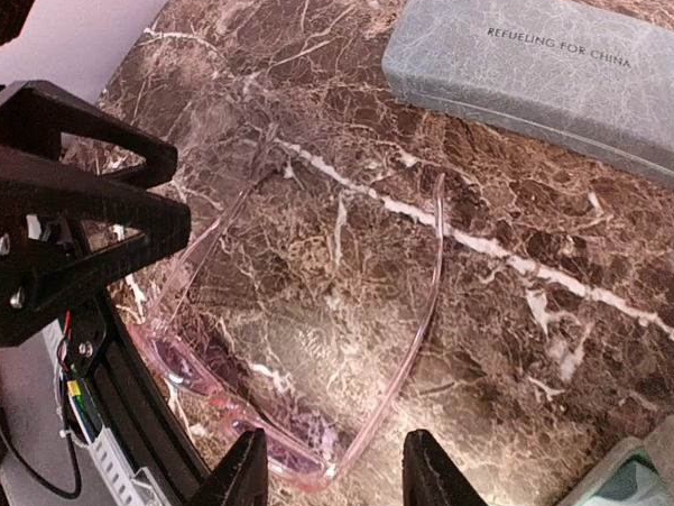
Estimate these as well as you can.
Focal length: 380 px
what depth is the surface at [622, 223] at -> 14.0 centimeters
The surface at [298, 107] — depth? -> 22.7 centimeters
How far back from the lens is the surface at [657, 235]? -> 13.2 centimeters
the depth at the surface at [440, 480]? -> 6.6 centimeters
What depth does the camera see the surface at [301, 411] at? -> 19.2 centimeters
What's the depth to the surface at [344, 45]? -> 22.1 centimeters
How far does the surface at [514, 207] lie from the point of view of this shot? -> 16.4 centimeters
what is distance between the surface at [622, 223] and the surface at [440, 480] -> 14.3 centimeters
